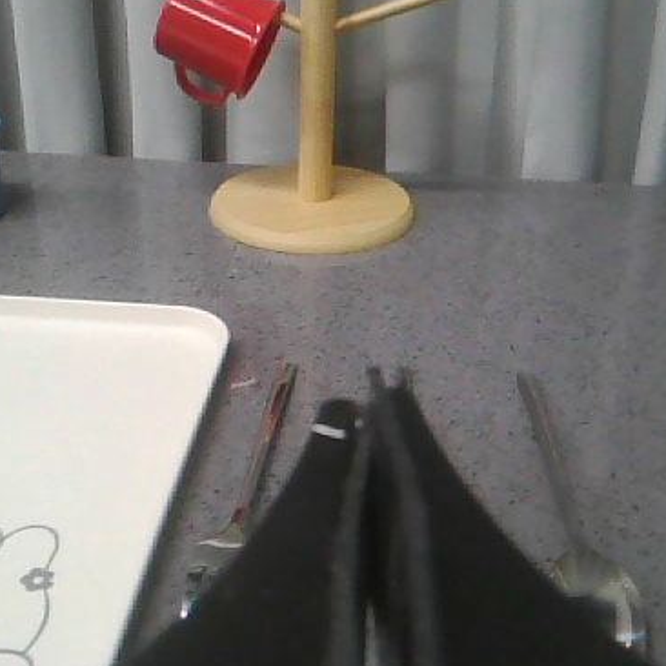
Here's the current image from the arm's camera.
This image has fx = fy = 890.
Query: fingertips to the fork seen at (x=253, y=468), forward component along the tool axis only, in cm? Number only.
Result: 23.1
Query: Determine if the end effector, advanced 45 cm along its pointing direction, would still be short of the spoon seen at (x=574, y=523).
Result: no
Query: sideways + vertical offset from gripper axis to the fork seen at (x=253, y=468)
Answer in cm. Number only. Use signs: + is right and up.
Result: -4.9, -16.9
